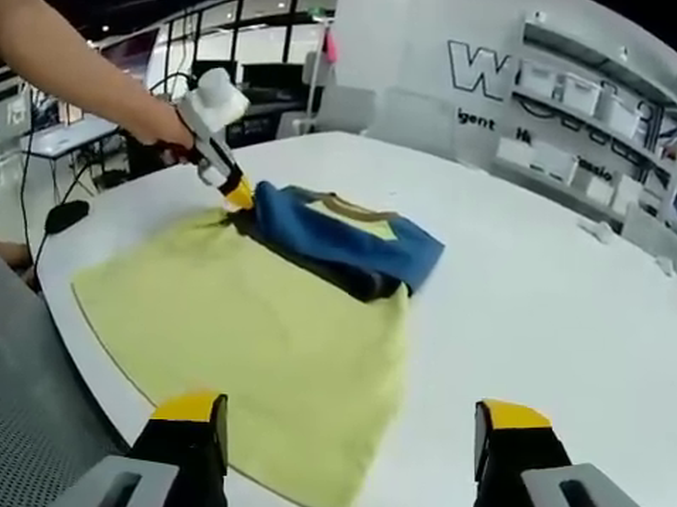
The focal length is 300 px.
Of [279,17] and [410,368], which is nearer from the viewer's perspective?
[410,368]

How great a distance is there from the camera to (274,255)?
1.176 ft

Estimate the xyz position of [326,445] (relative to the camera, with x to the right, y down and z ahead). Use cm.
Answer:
(-0.9, 13.0, 17.3)

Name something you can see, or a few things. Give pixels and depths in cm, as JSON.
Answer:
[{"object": "blue fabric", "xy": [340, 242], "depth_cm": 37.9}, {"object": "yellow hem", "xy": [255, 320], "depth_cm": 26.5}]

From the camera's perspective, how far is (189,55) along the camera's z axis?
3909 mm

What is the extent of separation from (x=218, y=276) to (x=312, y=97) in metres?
2.664

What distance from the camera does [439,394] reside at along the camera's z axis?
0.720 ft

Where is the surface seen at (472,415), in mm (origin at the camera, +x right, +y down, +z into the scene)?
(110, 132, 202)

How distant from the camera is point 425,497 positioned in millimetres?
142

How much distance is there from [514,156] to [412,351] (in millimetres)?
2135

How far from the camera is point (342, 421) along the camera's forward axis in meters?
0.190

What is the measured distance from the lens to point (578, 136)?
1.869m

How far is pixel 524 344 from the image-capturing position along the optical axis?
276 millimetres

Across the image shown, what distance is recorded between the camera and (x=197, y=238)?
36.6 centimetres

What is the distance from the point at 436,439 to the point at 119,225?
0.498 m

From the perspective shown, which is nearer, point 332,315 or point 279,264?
point 332,315

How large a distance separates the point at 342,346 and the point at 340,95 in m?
2.623

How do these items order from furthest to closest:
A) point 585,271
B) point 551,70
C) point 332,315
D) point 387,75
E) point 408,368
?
point 387,75 > point 551,70 > point 585,271 > point 332,315 > point 408,368
